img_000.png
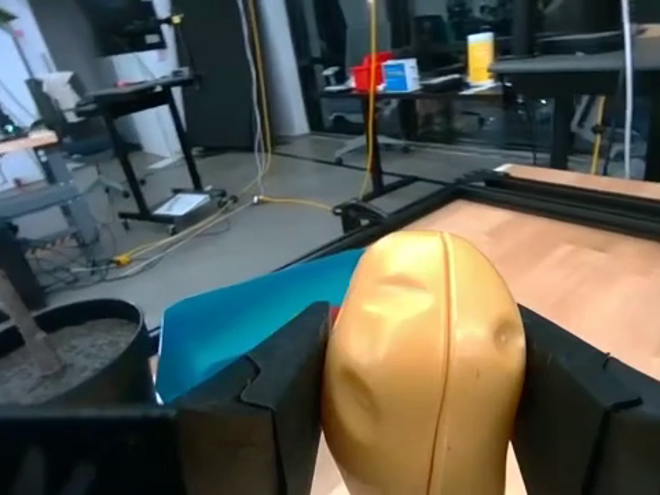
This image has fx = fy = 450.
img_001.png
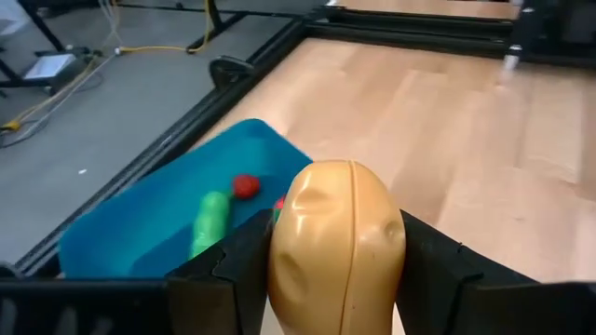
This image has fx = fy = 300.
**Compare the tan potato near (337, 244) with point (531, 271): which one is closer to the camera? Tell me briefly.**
I'd say the tan potato near (337, 244).

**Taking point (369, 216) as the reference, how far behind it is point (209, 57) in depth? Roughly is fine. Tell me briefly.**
It's 240 centimeters farther away.

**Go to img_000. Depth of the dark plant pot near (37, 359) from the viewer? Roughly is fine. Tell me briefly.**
Approximately 29 centimeters.

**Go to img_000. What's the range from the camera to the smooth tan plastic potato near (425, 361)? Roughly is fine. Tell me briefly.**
The smooth tan plastic potato near (425, 361) sits about 7 centimeters away.

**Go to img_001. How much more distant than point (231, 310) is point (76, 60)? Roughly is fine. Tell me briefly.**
Something like 270 centimeters.

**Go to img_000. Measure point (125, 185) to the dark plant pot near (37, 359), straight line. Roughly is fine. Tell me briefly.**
Roughly 419 centimeters in a straight line.

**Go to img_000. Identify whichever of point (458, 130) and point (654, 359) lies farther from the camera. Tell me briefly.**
It's point (458, 130).

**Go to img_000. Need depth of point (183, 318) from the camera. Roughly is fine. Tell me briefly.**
About 39 centimeters.

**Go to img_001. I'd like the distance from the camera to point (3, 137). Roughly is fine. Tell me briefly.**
It's 218 centimeters away.

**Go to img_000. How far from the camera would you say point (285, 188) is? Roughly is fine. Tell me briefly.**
383 centimeters, roughly.

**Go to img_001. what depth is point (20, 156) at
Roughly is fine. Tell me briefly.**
I'd estimate 197 centimeters.

